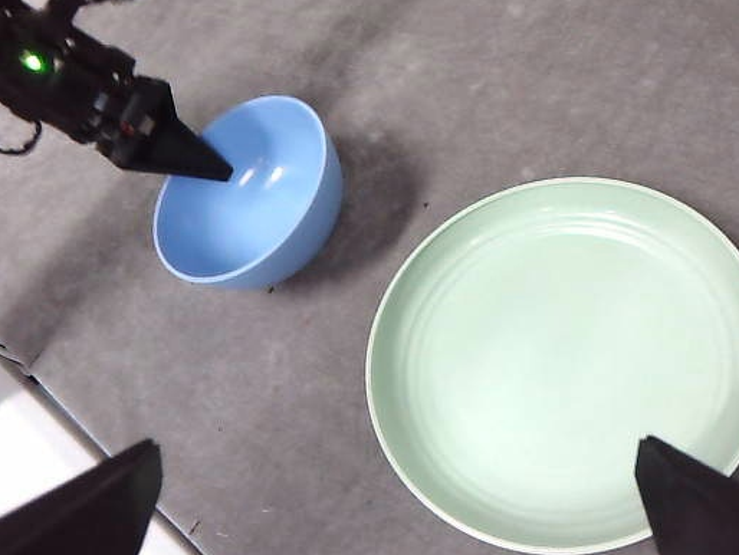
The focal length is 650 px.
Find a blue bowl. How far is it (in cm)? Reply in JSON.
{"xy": [250, 197], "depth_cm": 46.2}
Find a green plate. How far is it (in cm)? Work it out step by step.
Location: (570, 364)
Edge pixels: (405, 486), (729, 240)
Size in the image = √((729 - 405)² + (486 - 240)²) = 407 px
Real size ≈ 19.5 cm
Depth = focal length × real size / size in the image = 650 × 19.5 / 407 = 31.1 cm
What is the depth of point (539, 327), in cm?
35.1
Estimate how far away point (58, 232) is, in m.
0.560
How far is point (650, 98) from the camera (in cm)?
39.3
